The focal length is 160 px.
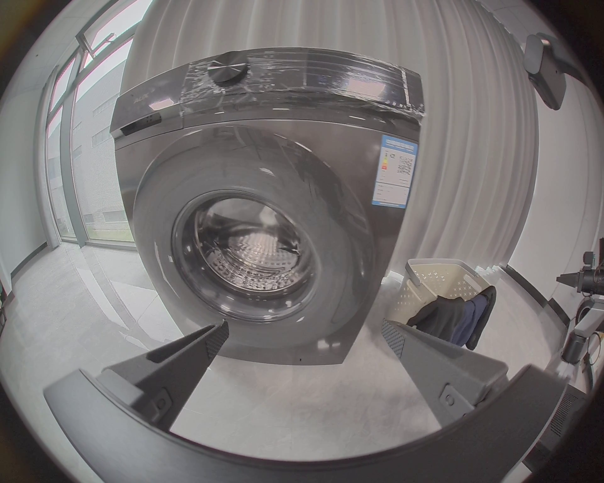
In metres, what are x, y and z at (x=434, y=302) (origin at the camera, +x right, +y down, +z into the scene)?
(0.396, 0.181, 0.389)

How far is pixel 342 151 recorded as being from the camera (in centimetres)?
21.4

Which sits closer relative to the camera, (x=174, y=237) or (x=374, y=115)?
(x=374, y=115)

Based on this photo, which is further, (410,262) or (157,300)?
(157,300)

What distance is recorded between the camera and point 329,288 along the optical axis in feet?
1.032

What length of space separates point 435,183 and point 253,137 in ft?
3.245

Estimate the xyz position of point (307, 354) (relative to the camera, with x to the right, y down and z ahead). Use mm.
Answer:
(20, 372, 471)

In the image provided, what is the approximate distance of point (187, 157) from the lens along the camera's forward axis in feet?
0.660

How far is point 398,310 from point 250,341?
1.922 feet

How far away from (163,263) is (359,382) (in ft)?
2.343

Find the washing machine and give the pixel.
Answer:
(252,189)

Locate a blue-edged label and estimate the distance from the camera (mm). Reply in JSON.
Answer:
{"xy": [394, 171], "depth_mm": 224}

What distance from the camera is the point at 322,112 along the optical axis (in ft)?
0.614

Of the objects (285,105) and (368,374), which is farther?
(368,374)

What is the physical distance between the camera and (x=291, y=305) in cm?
36.7

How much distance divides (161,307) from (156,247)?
2.293 feet

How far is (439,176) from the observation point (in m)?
0.697

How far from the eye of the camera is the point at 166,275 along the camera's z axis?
29.7 centimetres

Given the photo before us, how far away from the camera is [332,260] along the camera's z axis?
0.287 m
